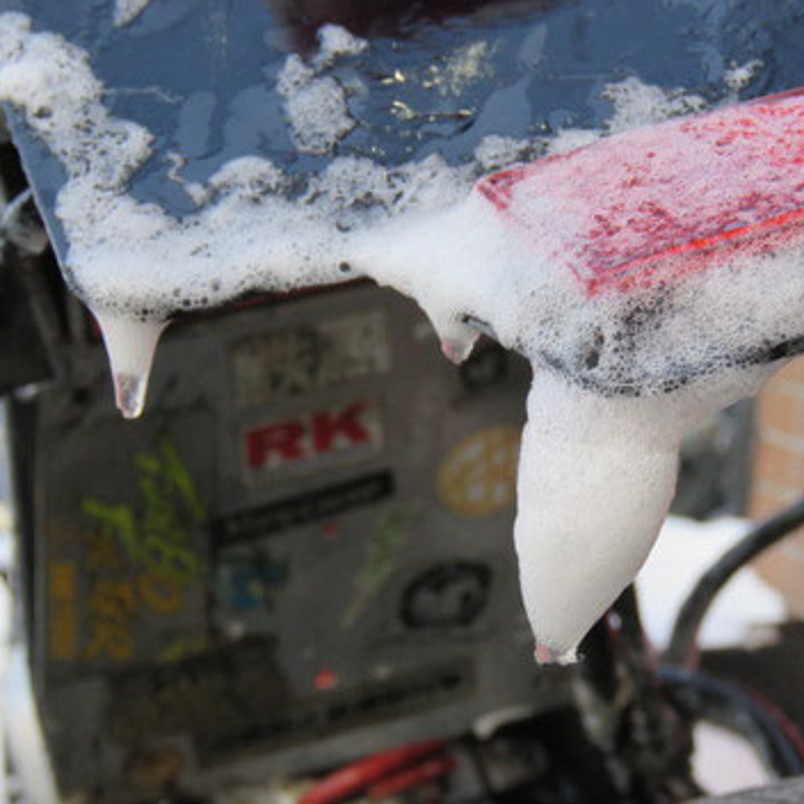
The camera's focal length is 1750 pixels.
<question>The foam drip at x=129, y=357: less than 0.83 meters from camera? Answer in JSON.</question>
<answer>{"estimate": true}</answer>
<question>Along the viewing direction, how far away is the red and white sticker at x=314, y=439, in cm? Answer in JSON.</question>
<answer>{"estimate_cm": 82.4}</answer>
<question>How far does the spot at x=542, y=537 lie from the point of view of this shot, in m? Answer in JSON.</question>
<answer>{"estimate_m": 0.529}</answer>
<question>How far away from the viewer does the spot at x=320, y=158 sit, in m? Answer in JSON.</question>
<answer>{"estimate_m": 0.554}</answer>
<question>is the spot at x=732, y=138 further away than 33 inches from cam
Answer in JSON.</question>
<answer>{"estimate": false}</answer>
